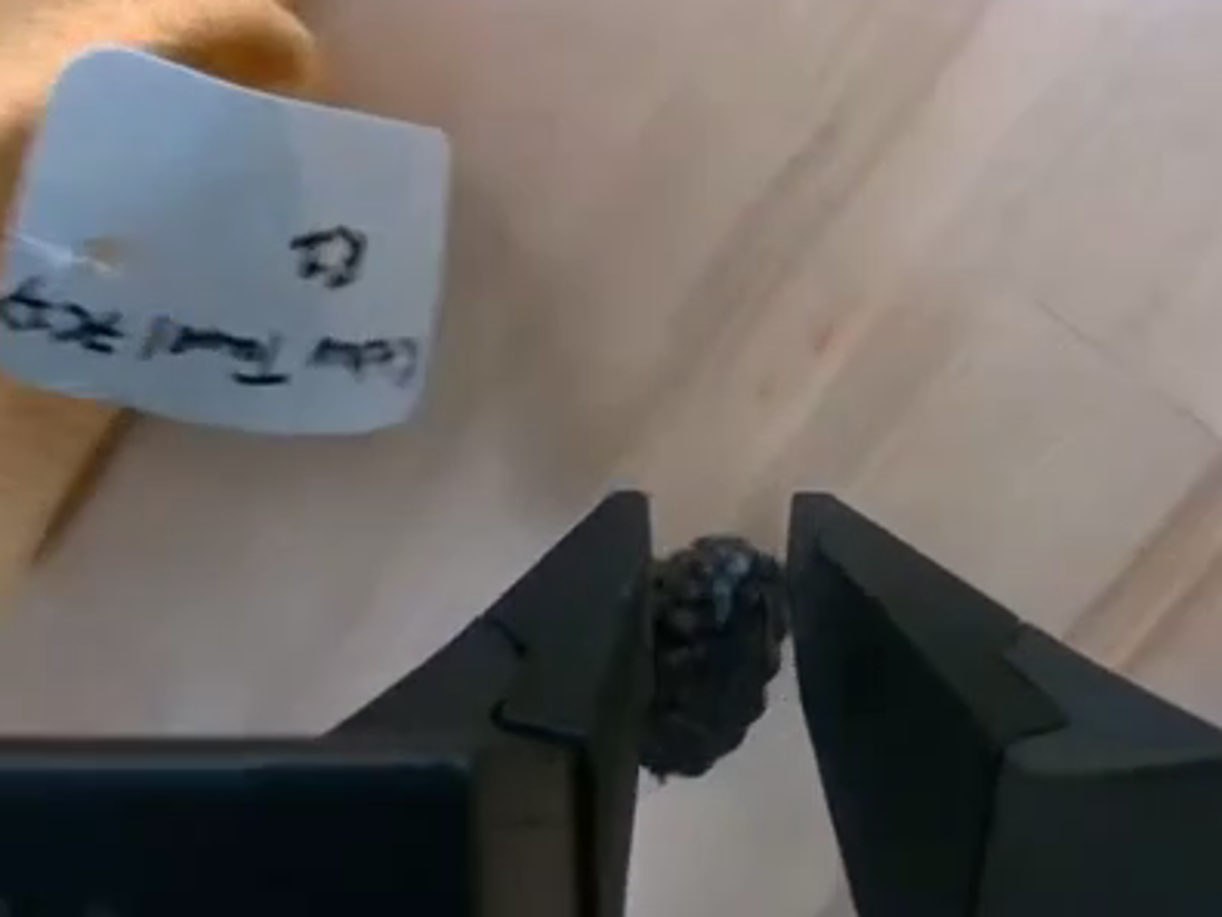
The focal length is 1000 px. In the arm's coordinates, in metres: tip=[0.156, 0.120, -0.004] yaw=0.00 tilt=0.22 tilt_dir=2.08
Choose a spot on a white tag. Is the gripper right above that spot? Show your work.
White tag: at (217, 282)
Spot straight below the gripper: (742, 509)
Error right in the image ≈ -0.048 m
Error up in the image ≈ 0.030 m
Image right, in the arm's axes = (cos(yaw), sin(yaw)) = (cos(0.00), sin(0.00)) = (1.000, 0.000)
Image up, in the arm's axes = (-sin(yaw), cos(yaw)) = (0.000, 1.000)
Move = error right * image right + error up * image up = -0.048 * (1.000, 0.000) + 0.030 * (0.000, 1.000) = (-0.048, 0.030) m
New position = tip + move = (0.156, 0.120) + (-0.048, 0.030) = (0.108, 0.150) m
Distance to move = sqrt((-0.048)^2 + 0.030^2) = 0.057 m
Lined up (within 0.02 m)? 0.057 >= 0.02, so no
